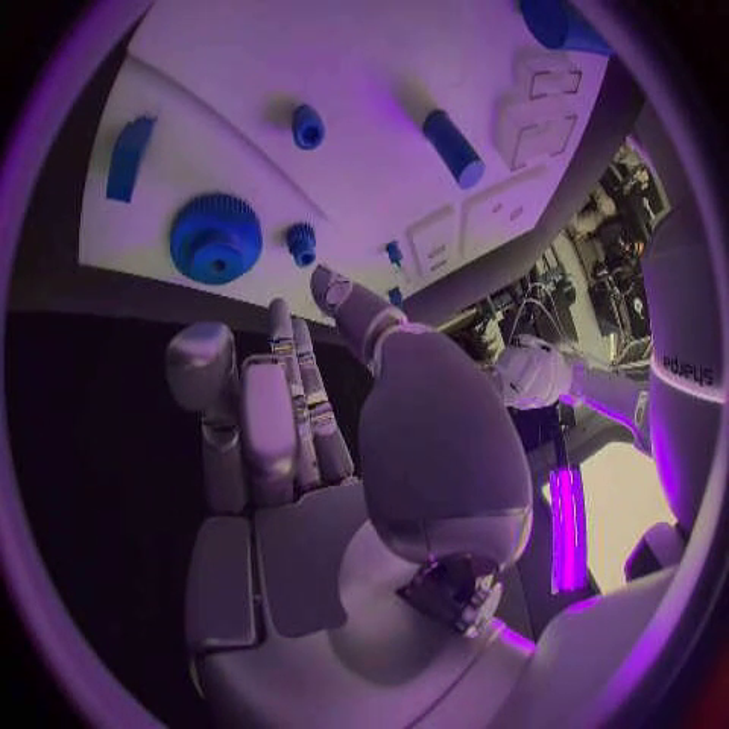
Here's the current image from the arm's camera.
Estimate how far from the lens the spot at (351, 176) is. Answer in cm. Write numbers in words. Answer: twelve centimetres
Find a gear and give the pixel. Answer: (216, 240)
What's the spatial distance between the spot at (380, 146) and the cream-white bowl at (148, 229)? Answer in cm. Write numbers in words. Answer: no cream-white bowl visible
